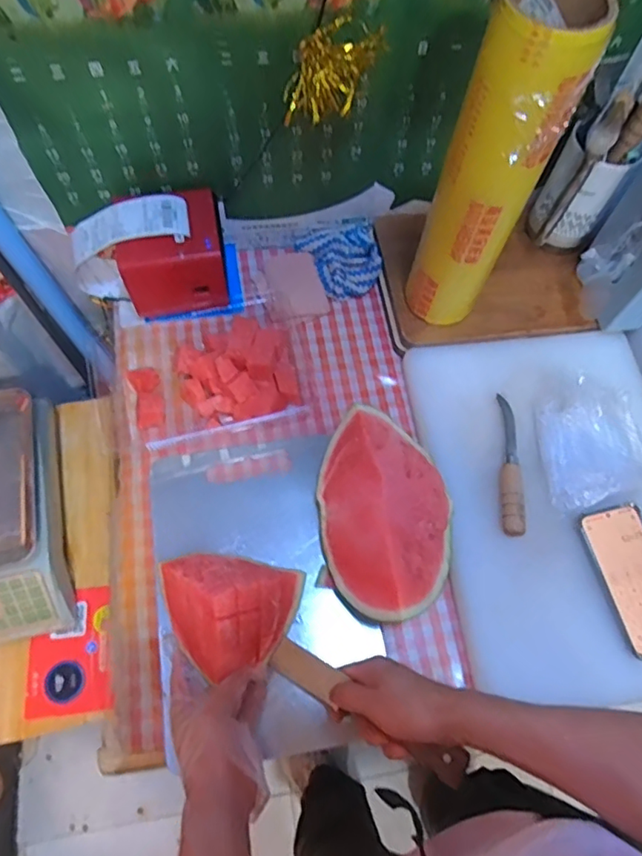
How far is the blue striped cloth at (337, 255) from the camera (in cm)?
77.1
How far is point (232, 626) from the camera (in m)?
0.501
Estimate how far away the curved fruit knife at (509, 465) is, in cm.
64.3
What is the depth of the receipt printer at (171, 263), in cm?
70.1
